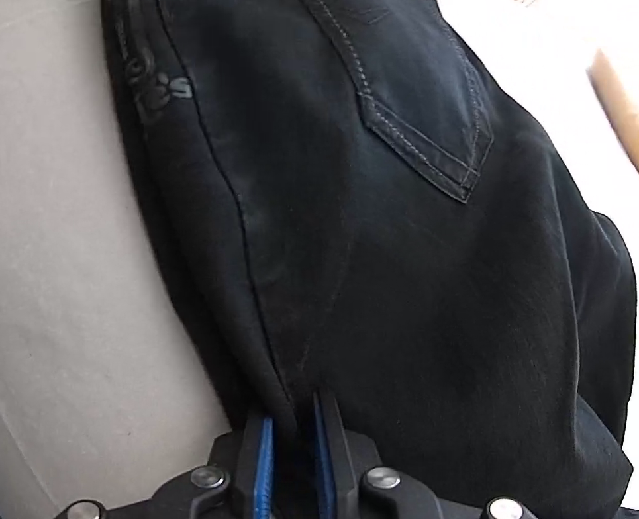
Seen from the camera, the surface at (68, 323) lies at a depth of 94 millimeters.
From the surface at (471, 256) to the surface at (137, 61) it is 139 millimeters.
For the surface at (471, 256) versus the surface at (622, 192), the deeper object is the surface at (622, 192).
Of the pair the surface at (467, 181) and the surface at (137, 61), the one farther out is the surface at (467, 181).
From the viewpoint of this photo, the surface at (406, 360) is 134 millimeters away.
